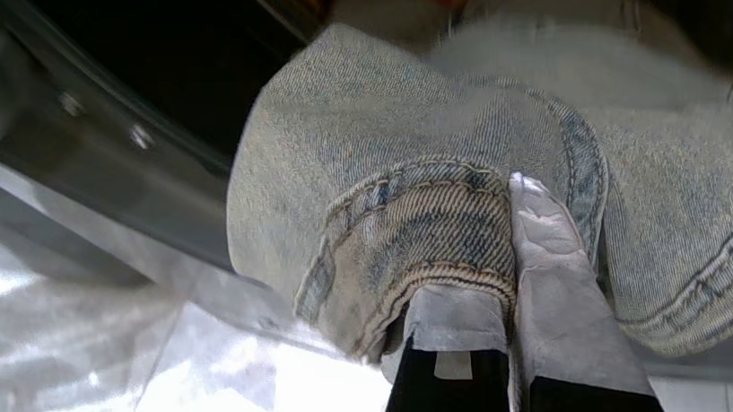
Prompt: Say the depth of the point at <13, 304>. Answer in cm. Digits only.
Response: 80.0

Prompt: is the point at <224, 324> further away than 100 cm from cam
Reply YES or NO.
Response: NO

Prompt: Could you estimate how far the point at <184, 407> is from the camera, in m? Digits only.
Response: 0.706

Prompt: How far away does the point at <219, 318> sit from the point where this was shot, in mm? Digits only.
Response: 738

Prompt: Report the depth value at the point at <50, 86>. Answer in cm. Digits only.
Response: 31.2

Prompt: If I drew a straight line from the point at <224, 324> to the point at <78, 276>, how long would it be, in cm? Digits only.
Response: 19.1

